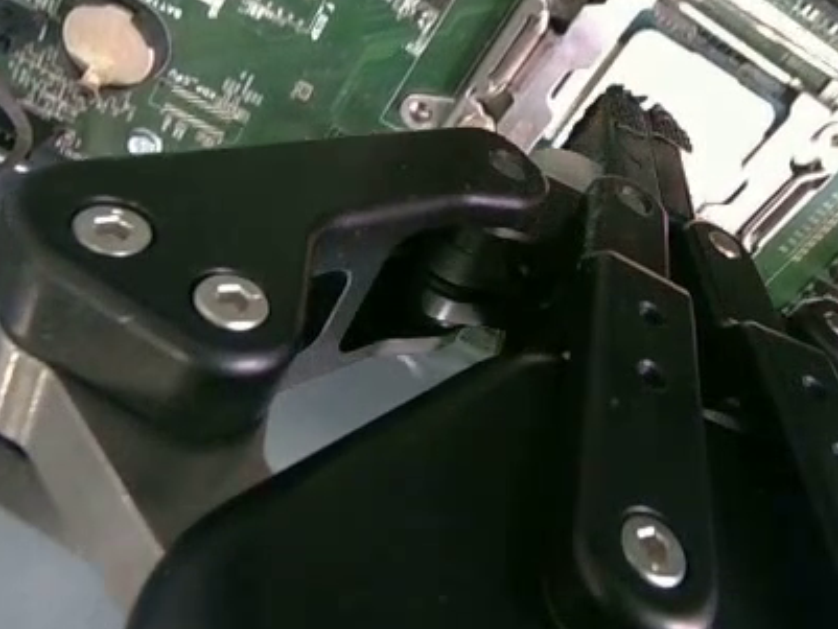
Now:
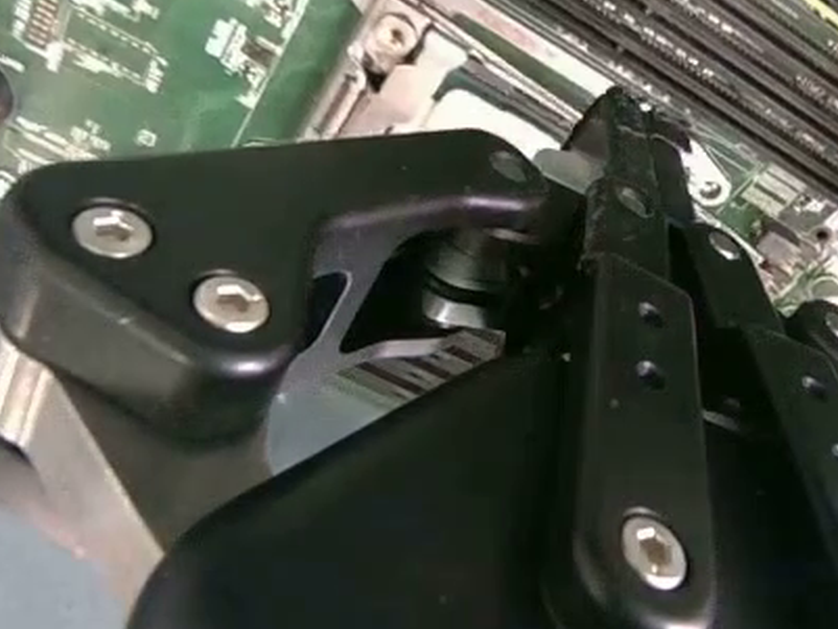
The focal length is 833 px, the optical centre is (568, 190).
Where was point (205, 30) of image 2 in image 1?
out of view
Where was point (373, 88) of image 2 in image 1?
[555, 31]
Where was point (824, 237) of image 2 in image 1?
out of view
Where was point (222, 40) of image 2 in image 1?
out of view
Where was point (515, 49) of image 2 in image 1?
out of view
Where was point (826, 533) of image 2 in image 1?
on the gripper
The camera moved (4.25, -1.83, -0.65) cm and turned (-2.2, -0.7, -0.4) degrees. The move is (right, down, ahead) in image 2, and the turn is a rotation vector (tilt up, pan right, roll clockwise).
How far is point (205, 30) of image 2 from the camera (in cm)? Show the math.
In image 1: out of view, so can't triangulate
Depth by eye ≈ 18.3 cm
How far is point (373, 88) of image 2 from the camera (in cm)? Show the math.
In image 1: (555, 31)
Lens distortion: small
With the camera's turn undone = (555, 31) rotated by (2.2, 0.7, 0.4) degrees = (566, -2)
Parallax in x = 566 - 373 = 193 px
Pixels from centre = 566 - 568 = -2 px
Depth = (focal length × move right - pixels from centre × move ahead) / parallax = (833 × 4.25 - (-2) × (-0.65)) / 193 = (3540.25 - 1.3) / 193 = 3538.95 / 193 = 18.3 cm
